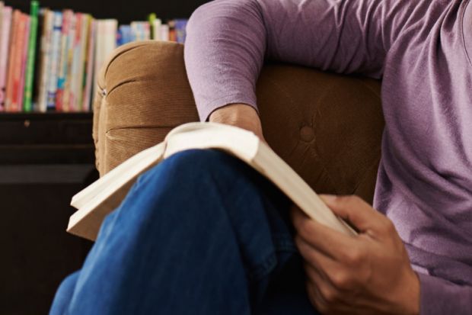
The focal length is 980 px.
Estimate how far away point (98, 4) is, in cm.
209.3
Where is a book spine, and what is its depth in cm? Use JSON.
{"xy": [44, 59], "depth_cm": 193.2}
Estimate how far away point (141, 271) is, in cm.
80.8
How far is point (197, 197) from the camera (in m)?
0.840
